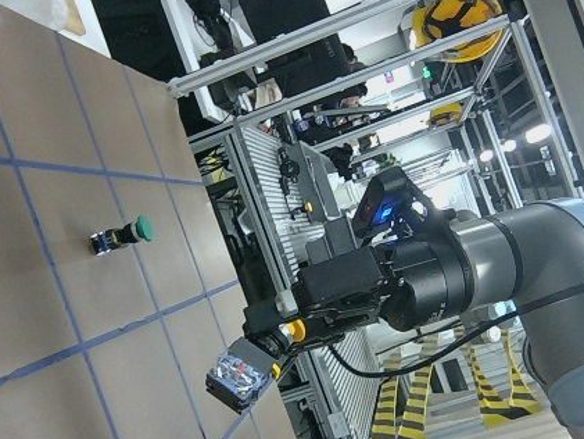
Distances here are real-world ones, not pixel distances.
The spot at pixel 441,266 and the spot at pixel 454,261 sit about 11 mm from each other.
Relative to the camera, the spot at pixel 321,328 sits at a depth of 422 mm.
The Euclidean distance from the spot at pixel 401,227 to the spot at pixel 321,328 measures 108 mm.
The distance from the camera to the spot at pixel 340,254 comes out to 442 mm.
Measured from the camera, the spot at pixel 454,261 is 441 mm away.
The camera is separated from the spot at pixel 574,204 by 494 mm.
The Euclidean distance from the spot at pixel 311,311 to the spot at pixel 340,254 measures 49 mm.
From the lens, the spot at pixel 401,227 is about 479 mm away.
